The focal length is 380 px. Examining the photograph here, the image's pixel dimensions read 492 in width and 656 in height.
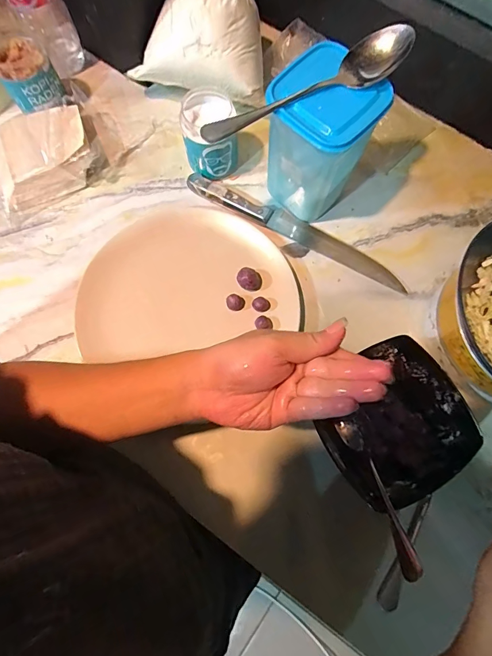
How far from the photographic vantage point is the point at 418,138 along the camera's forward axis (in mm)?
511

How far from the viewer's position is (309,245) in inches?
18.89

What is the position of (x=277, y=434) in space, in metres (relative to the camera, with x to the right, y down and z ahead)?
(0.035, 0.121, 0.433)

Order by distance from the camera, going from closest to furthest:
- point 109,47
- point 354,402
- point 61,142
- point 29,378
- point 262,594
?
1. point 354,402
2. point 29,378
3. point 61,142
4. point 109,47
5. point 262,594

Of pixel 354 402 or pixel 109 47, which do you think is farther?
pixel 109 47

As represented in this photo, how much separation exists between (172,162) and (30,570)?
0.46 metres

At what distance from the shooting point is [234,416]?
290mm

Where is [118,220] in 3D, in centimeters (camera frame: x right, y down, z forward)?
(-16.3, -13.6, 48.7)

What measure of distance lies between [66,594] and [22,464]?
0.275 ft

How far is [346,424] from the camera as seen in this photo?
42.2 cm

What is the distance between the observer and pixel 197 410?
29.4 cm

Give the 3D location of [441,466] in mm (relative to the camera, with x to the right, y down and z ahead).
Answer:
(193, 137, 376)

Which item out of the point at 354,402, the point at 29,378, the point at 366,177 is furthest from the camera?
the point at 366,177

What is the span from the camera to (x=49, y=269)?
0.47 m

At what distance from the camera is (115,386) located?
308mm

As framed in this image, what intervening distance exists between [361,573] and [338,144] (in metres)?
0.42

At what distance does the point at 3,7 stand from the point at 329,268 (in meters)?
0.61

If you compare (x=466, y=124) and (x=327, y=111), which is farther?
(x=466, y=124)

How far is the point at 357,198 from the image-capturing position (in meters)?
0.49

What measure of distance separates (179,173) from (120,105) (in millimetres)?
138

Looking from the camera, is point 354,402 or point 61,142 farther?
point 61,142

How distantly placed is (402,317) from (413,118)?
0.28 meters

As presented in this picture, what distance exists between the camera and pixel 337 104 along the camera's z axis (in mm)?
348
